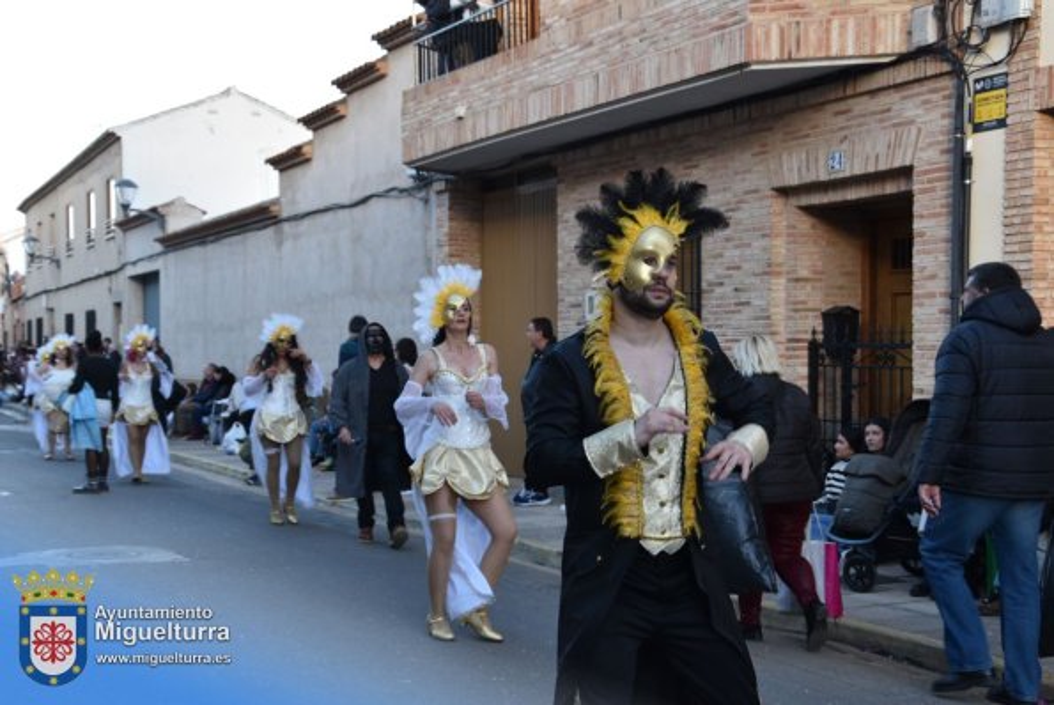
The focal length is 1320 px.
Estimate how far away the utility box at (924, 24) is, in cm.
1029.7
